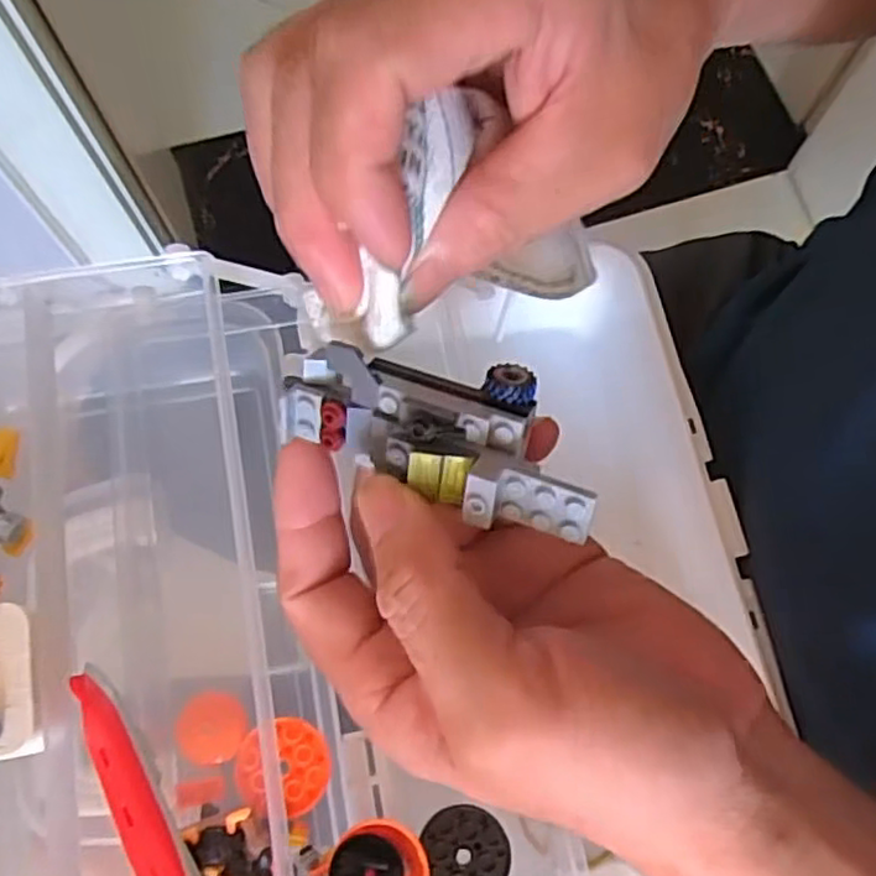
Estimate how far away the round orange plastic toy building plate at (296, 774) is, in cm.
26.3
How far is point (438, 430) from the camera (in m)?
0.20
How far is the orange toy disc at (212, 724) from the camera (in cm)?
26.8
